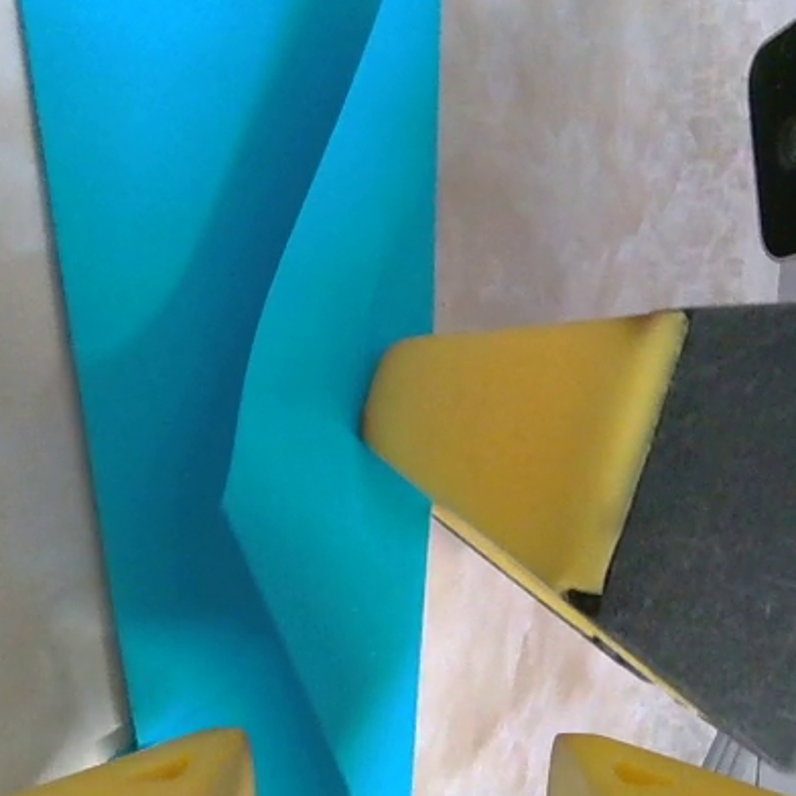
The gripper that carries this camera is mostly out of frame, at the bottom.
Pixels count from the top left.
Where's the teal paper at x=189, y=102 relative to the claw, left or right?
Left
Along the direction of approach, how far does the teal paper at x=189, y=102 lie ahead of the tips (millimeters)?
39 mm
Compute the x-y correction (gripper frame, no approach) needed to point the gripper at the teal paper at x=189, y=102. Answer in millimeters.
27 mm to the left, 71 mm up
